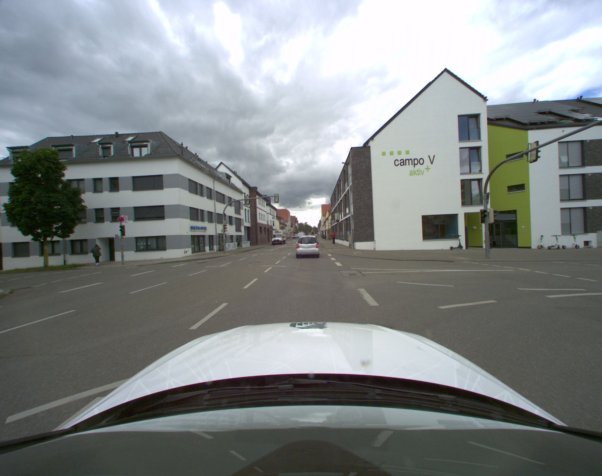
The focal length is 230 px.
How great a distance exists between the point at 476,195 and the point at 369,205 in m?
10.1

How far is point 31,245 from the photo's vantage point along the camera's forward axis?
20.9 m

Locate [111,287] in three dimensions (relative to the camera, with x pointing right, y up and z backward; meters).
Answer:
(-7.03, -1.82, -8.16)

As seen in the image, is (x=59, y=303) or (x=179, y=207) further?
(x=179, y=207)

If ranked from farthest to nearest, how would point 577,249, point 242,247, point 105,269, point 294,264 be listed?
point 242,247, point 577,249, point 105,269, point 294,264

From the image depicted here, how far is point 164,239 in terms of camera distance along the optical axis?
68.5ft

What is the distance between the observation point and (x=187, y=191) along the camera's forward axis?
71.9 ft

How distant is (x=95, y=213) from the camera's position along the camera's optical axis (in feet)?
68.4

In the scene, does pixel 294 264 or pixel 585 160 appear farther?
pixel 585 160

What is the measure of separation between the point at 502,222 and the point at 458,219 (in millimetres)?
5156

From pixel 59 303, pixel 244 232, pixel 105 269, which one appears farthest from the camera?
pixel 244 232

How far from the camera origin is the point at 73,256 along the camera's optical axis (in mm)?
20762

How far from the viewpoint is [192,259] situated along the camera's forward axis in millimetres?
18246

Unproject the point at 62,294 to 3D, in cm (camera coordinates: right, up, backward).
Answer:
(-804, -190, -746)

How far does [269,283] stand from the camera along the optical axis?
732 cm

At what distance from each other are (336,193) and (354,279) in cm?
3337

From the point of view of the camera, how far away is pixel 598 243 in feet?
64.7

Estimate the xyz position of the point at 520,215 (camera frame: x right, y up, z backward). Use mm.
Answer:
(19661, 1908, -20565)

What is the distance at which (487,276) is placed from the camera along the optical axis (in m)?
7.62

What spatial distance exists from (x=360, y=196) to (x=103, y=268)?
21.3 meters

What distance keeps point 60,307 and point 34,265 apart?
24322 mm

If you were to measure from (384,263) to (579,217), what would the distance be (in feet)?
72.2

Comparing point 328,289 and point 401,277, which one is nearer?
point 328,289
